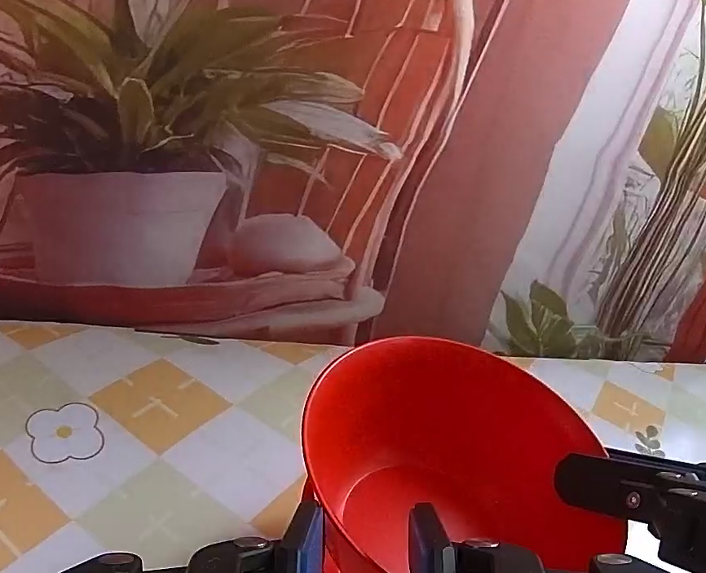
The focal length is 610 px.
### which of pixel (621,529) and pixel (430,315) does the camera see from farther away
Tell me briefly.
Pixel (430,315) lies farther out.

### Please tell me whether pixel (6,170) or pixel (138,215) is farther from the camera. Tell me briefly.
Pixel (138,215) is further.

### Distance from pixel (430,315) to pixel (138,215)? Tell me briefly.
Best guess: 276 mm.

